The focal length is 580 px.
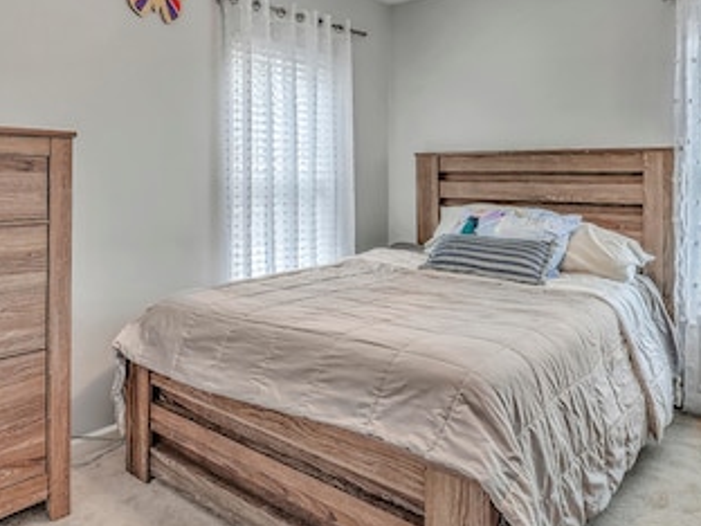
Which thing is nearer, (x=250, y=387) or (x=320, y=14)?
(x=250, y=387)

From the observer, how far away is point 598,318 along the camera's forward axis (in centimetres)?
222

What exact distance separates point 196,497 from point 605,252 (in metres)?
2.09

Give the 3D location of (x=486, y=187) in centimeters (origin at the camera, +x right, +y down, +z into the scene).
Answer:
(85, -49, 366)

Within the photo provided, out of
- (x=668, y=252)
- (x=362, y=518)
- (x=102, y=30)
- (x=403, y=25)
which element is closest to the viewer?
(x=362, y=518)

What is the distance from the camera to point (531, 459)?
61.2 inches

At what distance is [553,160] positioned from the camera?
339cm

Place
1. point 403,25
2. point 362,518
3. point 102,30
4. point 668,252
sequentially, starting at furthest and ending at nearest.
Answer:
1. point 403,25
2. point 668,252
3. point 102,30
4. point 362,518

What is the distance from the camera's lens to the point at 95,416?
8.95ft

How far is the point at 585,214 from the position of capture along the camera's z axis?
10.9 ft

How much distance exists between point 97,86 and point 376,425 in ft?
6.35

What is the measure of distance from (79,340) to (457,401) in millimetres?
1830

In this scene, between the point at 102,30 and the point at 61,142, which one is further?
the point at 102,30

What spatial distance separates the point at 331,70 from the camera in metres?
3.48

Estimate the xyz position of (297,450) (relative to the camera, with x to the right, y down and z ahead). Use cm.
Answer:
(-16, 54, 183)

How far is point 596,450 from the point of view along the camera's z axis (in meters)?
1.93

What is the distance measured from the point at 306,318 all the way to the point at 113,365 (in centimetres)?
127

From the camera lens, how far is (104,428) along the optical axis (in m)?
2.75

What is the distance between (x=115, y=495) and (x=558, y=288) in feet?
6.27

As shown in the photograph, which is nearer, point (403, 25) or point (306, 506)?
point (306, 506)

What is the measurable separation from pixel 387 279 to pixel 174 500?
4.04 ft

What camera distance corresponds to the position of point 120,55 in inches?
101

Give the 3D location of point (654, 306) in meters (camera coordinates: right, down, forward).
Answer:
(1.46, 0.19, 2.90)
